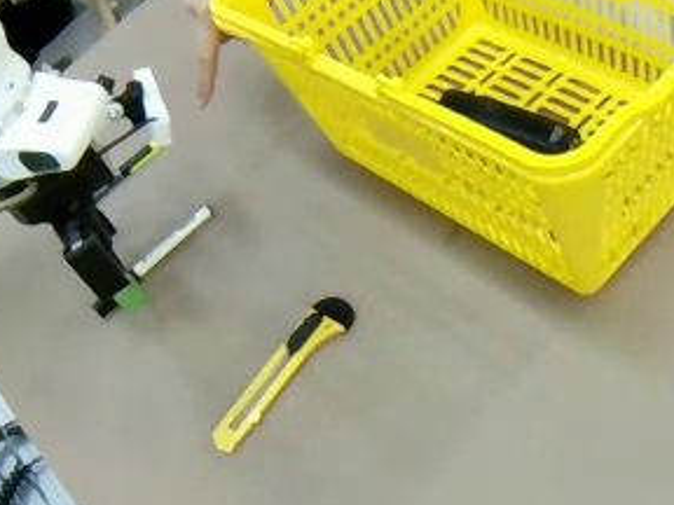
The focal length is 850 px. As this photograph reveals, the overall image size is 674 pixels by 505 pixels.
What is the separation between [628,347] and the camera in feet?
1.799

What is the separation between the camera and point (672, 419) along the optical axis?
1.666ft

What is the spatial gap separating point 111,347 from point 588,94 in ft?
1.500

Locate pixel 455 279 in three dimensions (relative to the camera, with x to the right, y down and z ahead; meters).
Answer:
(0.087, 0.020, 0.631)

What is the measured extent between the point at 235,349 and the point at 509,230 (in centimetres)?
23.8

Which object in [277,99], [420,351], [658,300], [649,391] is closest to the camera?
[649,391]

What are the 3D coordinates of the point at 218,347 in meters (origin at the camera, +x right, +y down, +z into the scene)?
(-0.095, 0.073, 0.674)

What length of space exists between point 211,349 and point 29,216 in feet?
0.591

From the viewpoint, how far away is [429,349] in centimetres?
60.3

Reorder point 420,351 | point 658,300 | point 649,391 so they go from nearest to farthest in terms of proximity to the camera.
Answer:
point 649,391 < point 658,300 < point 420,351

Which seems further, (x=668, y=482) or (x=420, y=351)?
(x=420, y=351)

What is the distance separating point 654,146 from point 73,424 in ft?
1.653

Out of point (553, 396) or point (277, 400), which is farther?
point (277, 400)

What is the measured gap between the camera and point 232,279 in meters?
0.711

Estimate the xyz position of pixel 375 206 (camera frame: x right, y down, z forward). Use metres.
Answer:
(0.031, -0.038, 0.700)

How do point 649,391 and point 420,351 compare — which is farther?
point 420,351

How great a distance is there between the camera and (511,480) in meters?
0.524

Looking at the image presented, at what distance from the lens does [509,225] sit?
0.563 m

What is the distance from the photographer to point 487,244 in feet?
2.097

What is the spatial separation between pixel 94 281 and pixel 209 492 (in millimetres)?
194

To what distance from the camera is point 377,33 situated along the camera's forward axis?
0.722m

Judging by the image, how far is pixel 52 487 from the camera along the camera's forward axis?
84.3 cm

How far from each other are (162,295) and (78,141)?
206 mm
